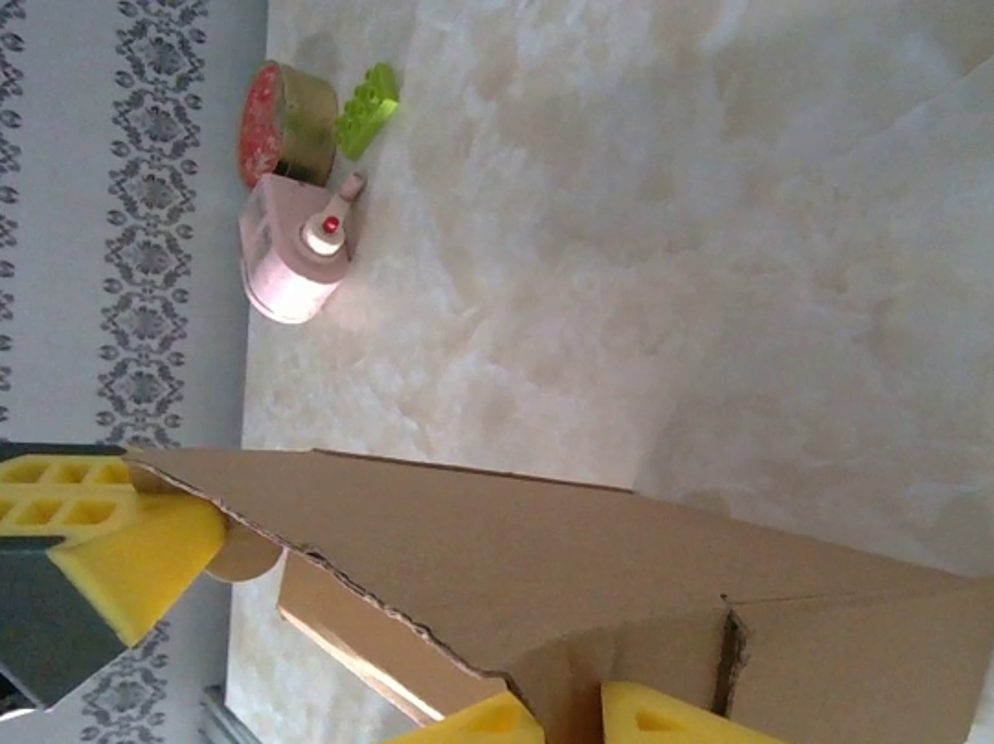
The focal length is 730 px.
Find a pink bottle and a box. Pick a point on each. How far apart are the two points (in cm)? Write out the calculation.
Pink bottle: pixel (289, 221), depth ≈ 49.1 cm
Box: pixel (456, 586), depth ≈ 10.2 cm
Difference across the image ≈ 24.9 cm
Depth difference = 49.1 − 10.2 = 38.9 cm
Distance = √(difference across the image² + depth difference²) = √(24.9² + 38.9²) = 46.2 cm
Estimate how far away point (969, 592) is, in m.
0.19
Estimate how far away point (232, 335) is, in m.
0.71
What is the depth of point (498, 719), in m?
0.08
